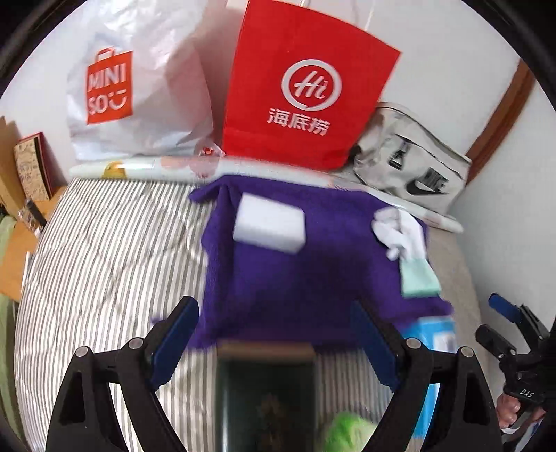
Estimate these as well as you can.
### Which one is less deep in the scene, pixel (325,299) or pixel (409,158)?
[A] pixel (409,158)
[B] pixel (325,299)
[B] pixel (325,299)

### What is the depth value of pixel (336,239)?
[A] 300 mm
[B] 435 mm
[A] 300 mm

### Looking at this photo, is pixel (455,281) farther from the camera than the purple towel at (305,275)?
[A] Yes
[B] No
[A] Yes

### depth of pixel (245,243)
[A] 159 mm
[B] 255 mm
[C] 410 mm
[B] 255 mm

